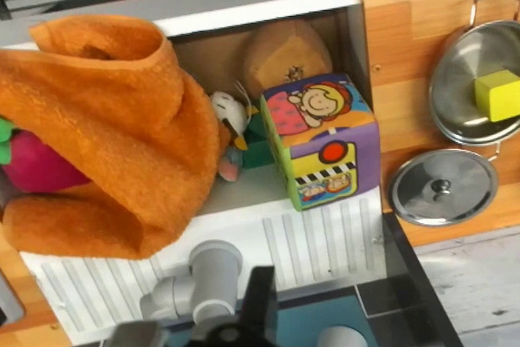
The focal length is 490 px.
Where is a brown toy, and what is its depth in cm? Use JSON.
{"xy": [285, 58], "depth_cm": 41.8}
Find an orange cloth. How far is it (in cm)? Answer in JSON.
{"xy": [97, 121], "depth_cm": 37.8}
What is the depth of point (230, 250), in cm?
47.3
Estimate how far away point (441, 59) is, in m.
0.385
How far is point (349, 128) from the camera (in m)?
0.383
